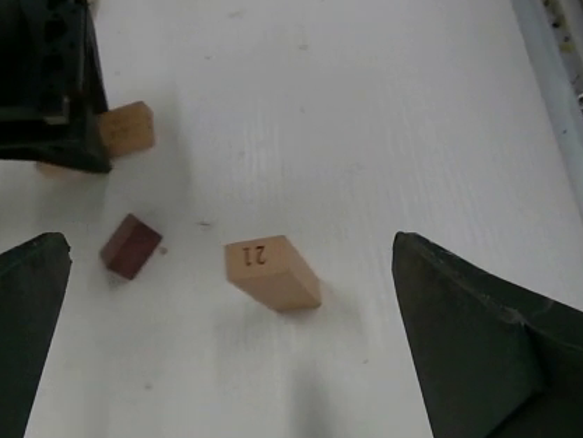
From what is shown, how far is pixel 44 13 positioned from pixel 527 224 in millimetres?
243

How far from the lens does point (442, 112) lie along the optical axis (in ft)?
0.947

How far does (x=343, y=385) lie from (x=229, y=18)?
227 mm

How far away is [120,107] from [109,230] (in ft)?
0.268

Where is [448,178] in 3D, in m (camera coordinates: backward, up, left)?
(-0.277, 0.020, -0.077)

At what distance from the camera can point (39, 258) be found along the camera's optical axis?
0.131 metres

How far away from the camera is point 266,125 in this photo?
308mm

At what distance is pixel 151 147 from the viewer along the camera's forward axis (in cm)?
31.9

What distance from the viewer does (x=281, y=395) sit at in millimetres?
261

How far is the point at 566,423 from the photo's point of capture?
7.3 cm

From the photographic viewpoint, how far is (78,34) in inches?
9.45

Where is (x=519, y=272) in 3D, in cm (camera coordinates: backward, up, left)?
(-25.7, -2.4, -10.2)

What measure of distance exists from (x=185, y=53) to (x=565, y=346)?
0.307m

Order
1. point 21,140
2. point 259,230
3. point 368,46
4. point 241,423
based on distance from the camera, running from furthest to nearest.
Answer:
1. point 368,46
2. point 259,230
3. point 241,423
4. point 21,140

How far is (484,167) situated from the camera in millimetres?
275

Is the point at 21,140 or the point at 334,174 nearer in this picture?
the point at 21,140

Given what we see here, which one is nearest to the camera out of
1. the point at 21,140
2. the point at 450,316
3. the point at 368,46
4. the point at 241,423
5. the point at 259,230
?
the point at 450,316

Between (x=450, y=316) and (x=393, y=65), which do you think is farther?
(x=393, y=65)

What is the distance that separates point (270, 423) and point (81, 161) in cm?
16.8

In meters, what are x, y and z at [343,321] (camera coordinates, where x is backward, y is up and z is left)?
(-0.266, -0.048, -0.024)

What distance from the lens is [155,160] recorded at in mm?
317

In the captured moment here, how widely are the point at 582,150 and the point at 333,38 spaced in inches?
5.65

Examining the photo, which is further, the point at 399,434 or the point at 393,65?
the point at 393,65
